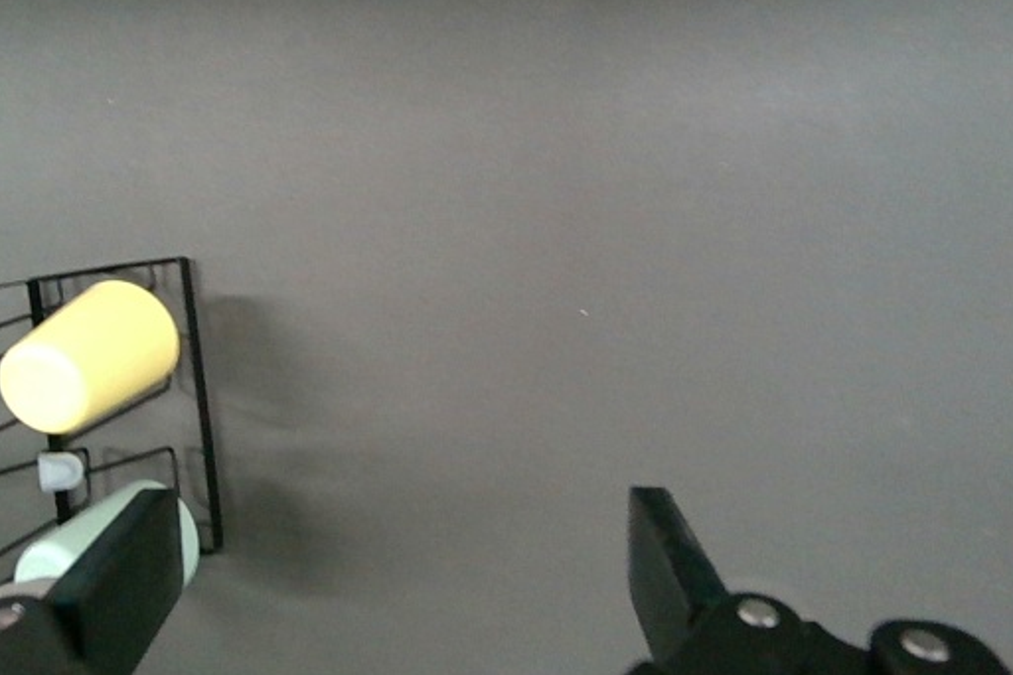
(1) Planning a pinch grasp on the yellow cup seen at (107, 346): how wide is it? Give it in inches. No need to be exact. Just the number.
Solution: 3
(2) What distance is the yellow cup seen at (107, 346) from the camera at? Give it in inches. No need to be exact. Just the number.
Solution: 18
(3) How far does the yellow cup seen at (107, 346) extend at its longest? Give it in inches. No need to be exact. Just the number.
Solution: 5
